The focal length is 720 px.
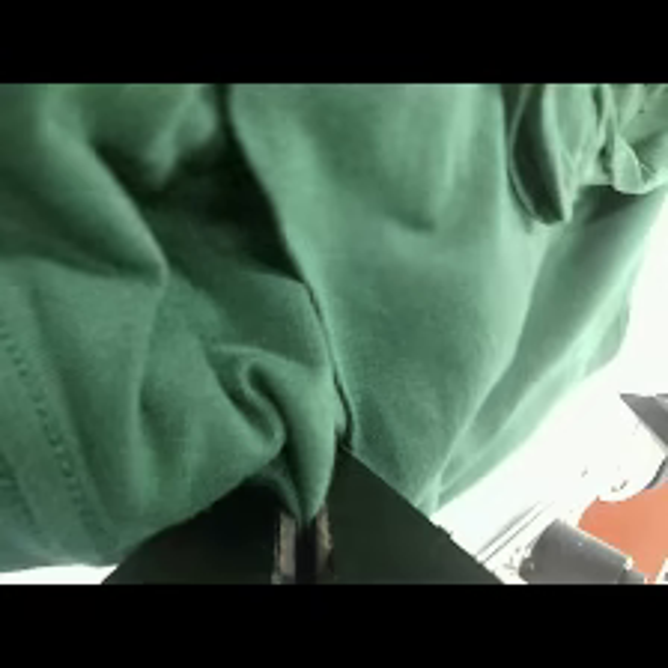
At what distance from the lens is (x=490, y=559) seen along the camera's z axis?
21.16 inches

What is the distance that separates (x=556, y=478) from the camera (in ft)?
2.023

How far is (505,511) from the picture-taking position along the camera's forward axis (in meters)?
0.525

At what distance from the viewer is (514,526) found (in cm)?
56.8

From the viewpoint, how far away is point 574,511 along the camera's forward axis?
2.456ft

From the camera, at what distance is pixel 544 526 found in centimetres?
62.9

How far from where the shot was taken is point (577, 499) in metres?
0.739

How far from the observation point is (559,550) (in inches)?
23.85
